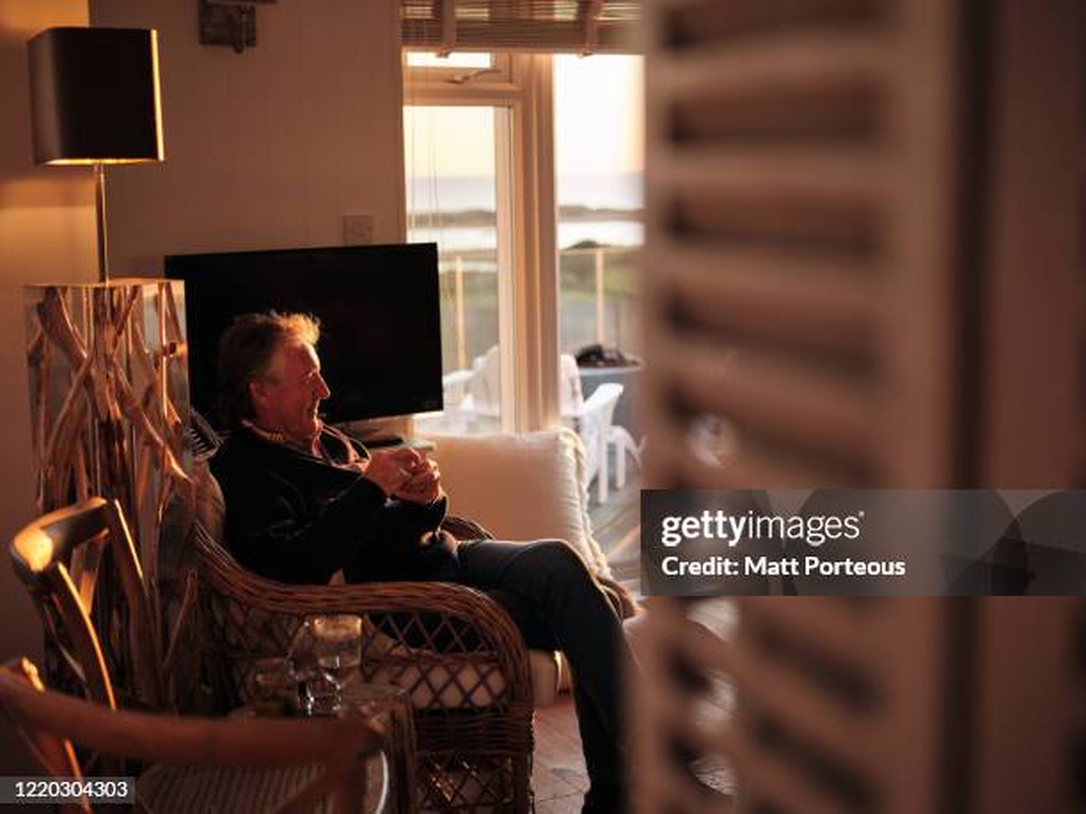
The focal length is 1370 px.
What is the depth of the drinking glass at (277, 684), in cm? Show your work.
Edges: (274, 657), (274, 717)
True span ≈ 9.7 cm
Span in the image = 717 − 657 = 60 px
Depth = focal length × true span ÷ span in the image = 1370 × 9.7 ÷ 60 = 221.5 cm
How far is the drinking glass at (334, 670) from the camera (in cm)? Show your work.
Edges: (334, 614), (336, 713)
True span ≈ 17.0 cm
Span in the image = √((336 − 334)² + (713 − 614)²) = 99 px
Depth = focal length × true span ÷ span in the image = 1370 × 17.0 ÷ 99 = 235.3 cm
